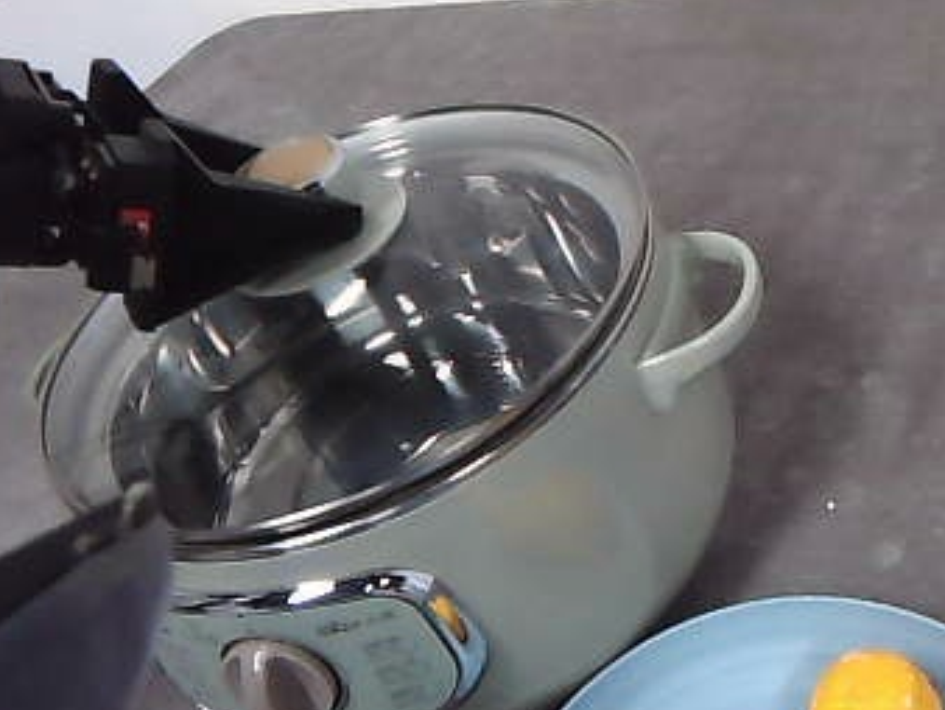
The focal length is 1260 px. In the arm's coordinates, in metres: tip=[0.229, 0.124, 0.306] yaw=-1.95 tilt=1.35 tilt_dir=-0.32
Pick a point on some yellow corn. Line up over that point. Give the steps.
Yellow corn: pixel (876, 708)
Going straight down, the gripper lands: below the picture
Error right in the picture ~ 0.022 m
Error up in the picture ~ 0.150 m
Picture right, in the arm's axes = (cos(yaw), sin(yaw)) = (cos(-1.95), sin(-1.95)) = (-0.370, -0.929)
Picture up, in the arm's axes = (-sin(yaw), cos(yaw)) = (0.929, -0.370)
Move = error right * picture right + error up * picture up = 0.022 * (-0.370, -0.929) + 0.150 * (0.929, -0.370) = (0.131, -0.076) m
Target = tip + move = (0.229, 0.124) + (0.131, -0.076) = (0.360, 0.048) m
Distance to move = sqrt(0.131**2 + (-0.076)**2) = 0.151 m
Already lined up (within 0.02 m)? 0.151 >= 0.02, so no
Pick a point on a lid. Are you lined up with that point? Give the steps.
Lid: pixel (303, 395)
Going straight down, the gripper lands: below the picture
Error right in the picture ~ -0.188 m
Error up in the picture ~ 0.317 m
Picture right, in the arm's axes = (cos(yaw), sin(yaw)) = (cos(-1.95), sin(-1.95)) = (-0.370, -0.929)
Picture up, in the arm's axes = (-sin(yaw), cos(yaw)) = (0.929, -0.370)
Move = error right * picture right + error up * picture up = -0.188 * (-0.370, -0.929) + 0.317 * (0.929, -0.370) = (0.364, 0.057) m
Target = tip + move = (0.229, 0.124) + (0.364, 0.057) = (0.593, 0.181) m
Distance to move = sqrt(0.364**2 + 0.057**2) = 0.368 m
Lined up (within 0.02 m)? 0.368 >= 0.02, so no
